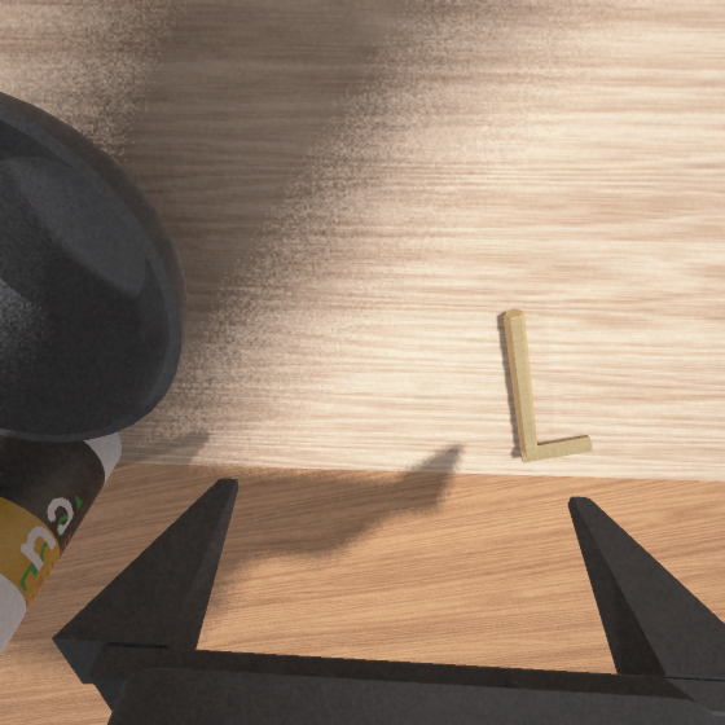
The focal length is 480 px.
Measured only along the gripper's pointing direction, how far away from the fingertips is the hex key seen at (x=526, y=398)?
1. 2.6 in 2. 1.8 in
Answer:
2
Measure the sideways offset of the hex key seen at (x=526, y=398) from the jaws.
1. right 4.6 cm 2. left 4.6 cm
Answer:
1
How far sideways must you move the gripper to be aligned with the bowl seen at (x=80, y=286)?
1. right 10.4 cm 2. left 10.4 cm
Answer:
2
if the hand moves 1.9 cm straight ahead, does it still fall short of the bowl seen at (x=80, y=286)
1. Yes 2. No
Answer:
1
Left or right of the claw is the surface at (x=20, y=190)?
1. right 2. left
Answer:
2
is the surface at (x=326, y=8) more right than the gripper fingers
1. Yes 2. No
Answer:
2
